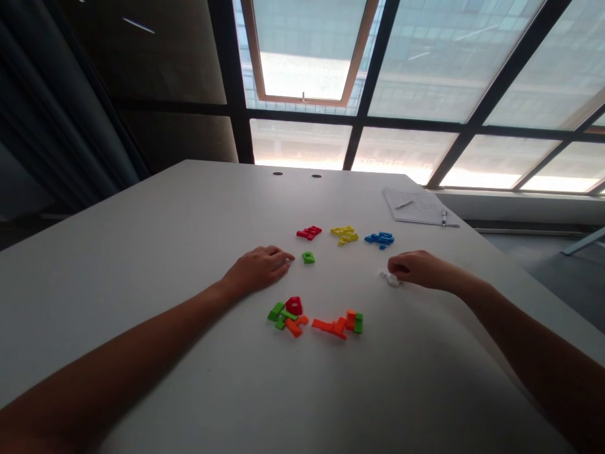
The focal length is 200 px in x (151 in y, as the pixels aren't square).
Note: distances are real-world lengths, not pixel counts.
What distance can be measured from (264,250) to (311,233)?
0.165m

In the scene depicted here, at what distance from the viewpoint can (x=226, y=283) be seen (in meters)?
0.364

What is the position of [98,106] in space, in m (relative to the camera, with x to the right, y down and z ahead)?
(-1.171, -0.923, 1.166)

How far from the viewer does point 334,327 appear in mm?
324

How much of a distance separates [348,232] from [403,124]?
4.656 feet

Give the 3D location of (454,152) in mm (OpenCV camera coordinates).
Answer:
(1204, -783, 1516)

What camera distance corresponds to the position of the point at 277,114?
1.328 m

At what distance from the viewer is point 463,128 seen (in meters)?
1.377

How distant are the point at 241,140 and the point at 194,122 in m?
0.303

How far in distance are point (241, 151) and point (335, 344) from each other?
168.1 centimetres

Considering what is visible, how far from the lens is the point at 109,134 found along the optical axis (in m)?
1.300

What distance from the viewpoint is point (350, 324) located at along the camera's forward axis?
1.100 ft

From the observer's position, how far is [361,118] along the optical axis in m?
1.295

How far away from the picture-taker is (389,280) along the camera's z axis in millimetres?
407

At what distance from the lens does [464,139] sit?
1.416 m

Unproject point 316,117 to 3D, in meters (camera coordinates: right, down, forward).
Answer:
(0.096, -1.001, 1.353)

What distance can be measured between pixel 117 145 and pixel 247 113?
0.916 meters
